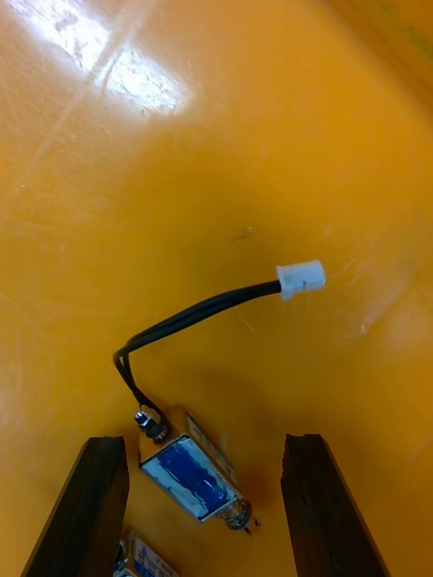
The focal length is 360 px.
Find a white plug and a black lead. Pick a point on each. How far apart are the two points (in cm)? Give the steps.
White plug: pixel (299, 279), depth: about 10.2 cm
Black lead: pixel (199, 315), depth: about 10.2 cm
Gap in the image plane: about 3.1 cm
Depth gap = 10.2 - 10.2 = 0.0 cm
Straight-line distance = sqrt(gap in the image plane^2 + depth gap^2) = sqrt(3.1^2 + 0.0^2) = 3.1 cm
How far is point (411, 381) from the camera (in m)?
0.115
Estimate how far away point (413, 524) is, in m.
0.114
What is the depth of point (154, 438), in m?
0.097
